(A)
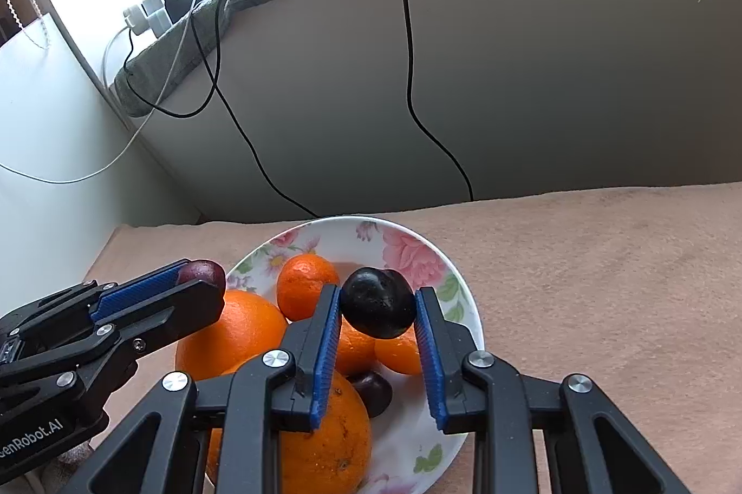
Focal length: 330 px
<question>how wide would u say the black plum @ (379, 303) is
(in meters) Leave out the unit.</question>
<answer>0.026</answer>
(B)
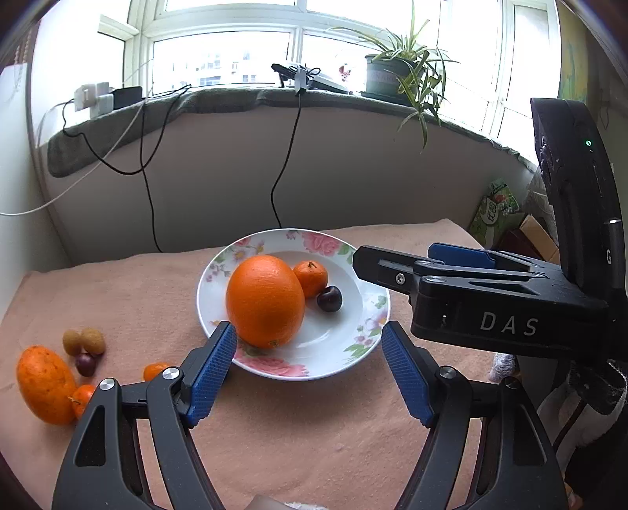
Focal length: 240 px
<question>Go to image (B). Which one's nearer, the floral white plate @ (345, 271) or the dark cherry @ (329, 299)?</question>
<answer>dark cherry</answer>
